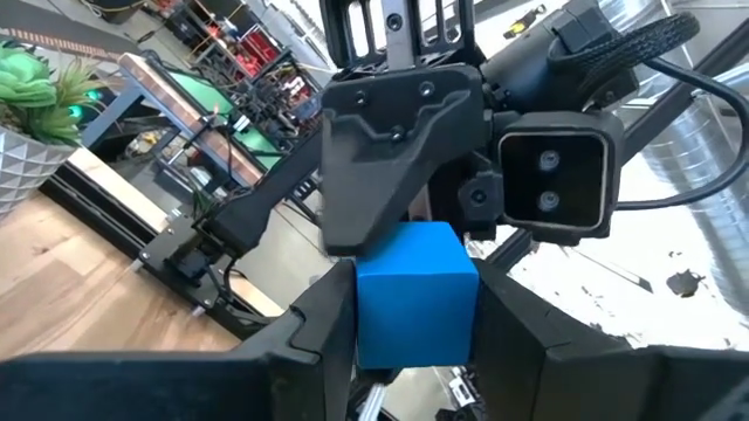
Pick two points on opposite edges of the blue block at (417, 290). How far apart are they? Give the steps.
Physical size ~ 4.1 cm
Endpoints: (416, 222), (420, 366)
Size in the image = sqrt((420 - 416)**2 + (366 - 222)**2) = 144 px
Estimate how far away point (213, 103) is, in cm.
188.0
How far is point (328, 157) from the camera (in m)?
0.128
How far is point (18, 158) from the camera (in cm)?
34.2
